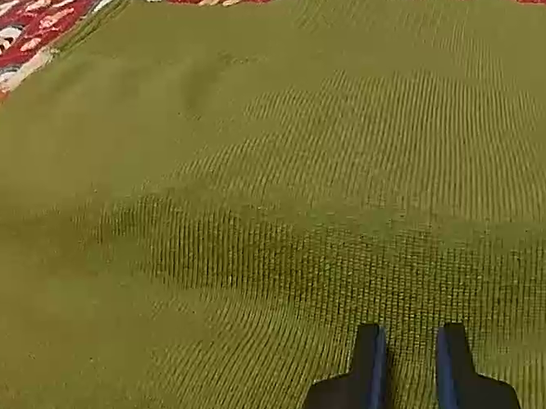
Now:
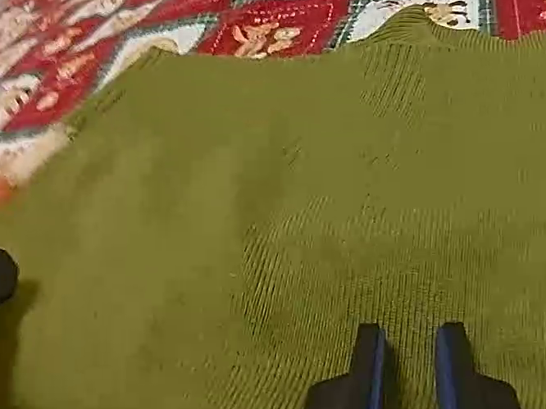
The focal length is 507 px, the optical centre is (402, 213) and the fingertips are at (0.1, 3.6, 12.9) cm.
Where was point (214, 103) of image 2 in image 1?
[178, 32]
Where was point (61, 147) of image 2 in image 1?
[47, 70]
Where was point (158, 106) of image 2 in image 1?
[129, 30]
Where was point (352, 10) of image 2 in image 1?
out of view
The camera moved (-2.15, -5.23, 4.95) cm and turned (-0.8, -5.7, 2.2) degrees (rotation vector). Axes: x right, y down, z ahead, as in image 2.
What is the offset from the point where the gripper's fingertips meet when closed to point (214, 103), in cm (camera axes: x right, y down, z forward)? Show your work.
Match in image 1: (178, 32)
Lens distortion: too large to triangulate
Depth: about 19.4 cm
Right of the camera: about -7.7 cm
Down from the camera: about -4.5 cm
Offset = (right, down, depth) - fingertips = (-7.7, -4.5, 19.4) - (0.1, 3.6, 12.9) = (-7.8, -8.1, 6.5) cm
Between the fingers? no
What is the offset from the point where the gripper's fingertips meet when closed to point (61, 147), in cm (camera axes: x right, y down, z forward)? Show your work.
Match in image 1: (47, 70)
Lens distortion: too large to triangulate
Depth: about 18.7 cm
Right of the camera: about -15.2 cm
Down from the camera: about -3.0 cm
Offset = (right, down, depth) - fingertips = (-15.2, -3.0, 18.7) - (0.1, 3.6, 12.9) = (-15.3, -6.6, 5.8) cm
Between the fingers? no
